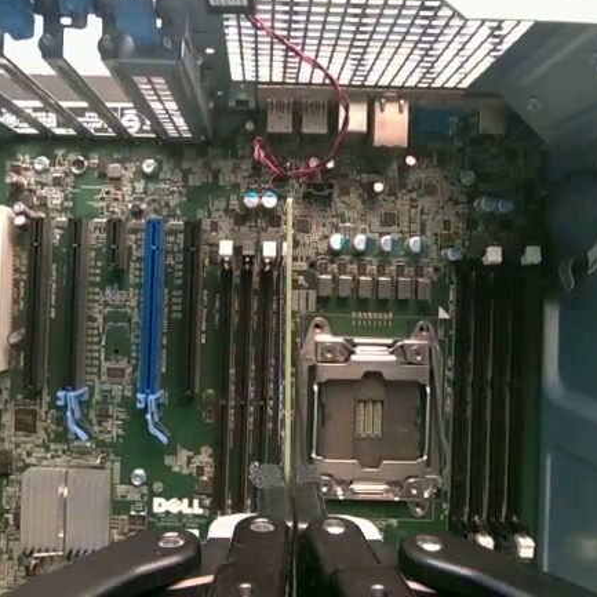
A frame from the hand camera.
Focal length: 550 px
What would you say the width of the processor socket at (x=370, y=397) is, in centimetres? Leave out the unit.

7.5

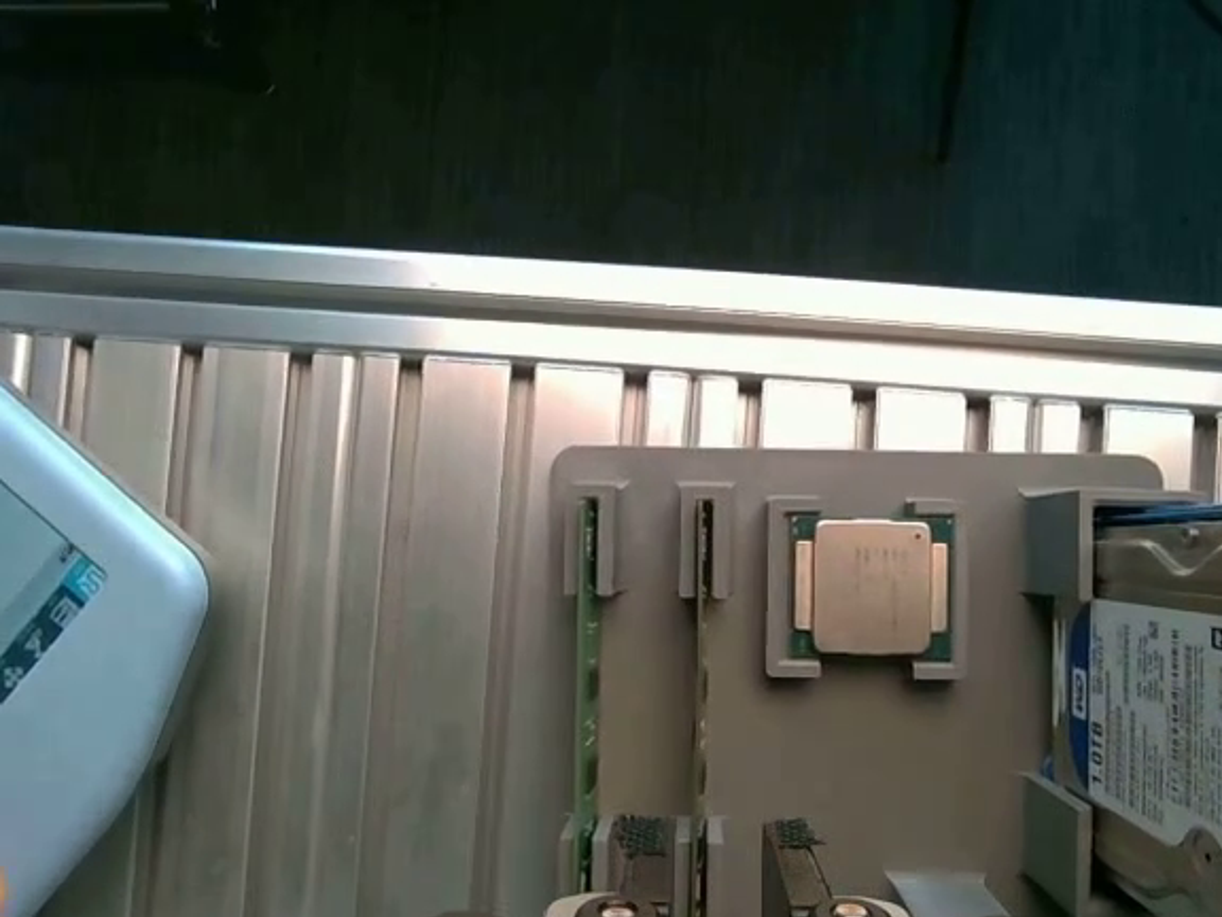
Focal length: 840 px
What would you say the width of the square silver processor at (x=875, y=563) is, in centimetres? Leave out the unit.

3.7

